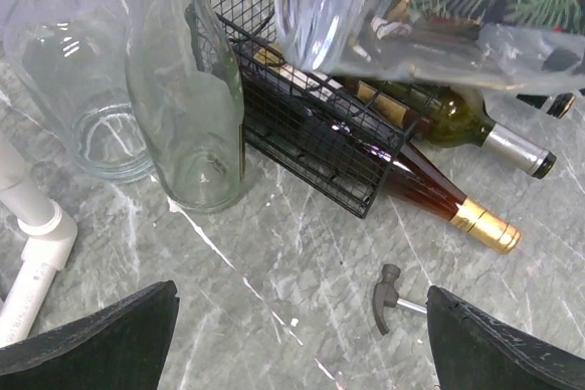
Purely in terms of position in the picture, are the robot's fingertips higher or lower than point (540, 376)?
higher
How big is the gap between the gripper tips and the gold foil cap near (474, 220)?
30 cm
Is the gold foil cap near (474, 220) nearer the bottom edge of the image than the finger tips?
no
